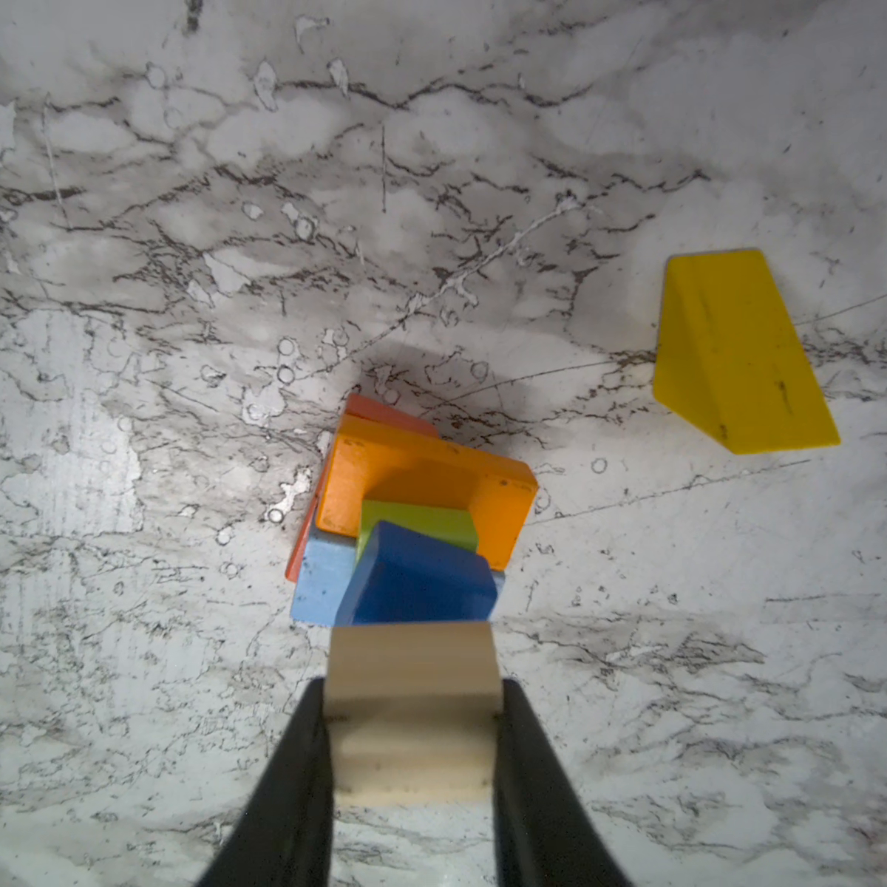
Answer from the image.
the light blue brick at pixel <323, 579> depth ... 14cm
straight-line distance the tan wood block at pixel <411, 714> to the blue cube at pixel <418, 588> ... 3cm
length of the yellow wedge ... 6cm
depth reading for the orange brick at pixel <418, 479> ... 13cm
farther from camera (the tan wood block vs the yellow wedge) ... the yellow wedge
